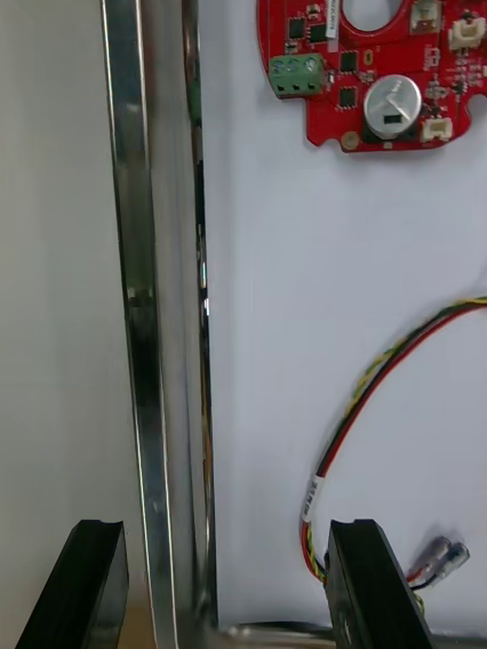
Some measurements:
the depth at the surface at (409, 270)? 6.6 inches
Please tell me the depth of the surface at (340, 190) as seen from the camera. 6.3 inches
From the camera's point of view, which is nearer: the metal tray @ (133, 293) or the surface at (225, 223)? The metal tray @ (133, 293)
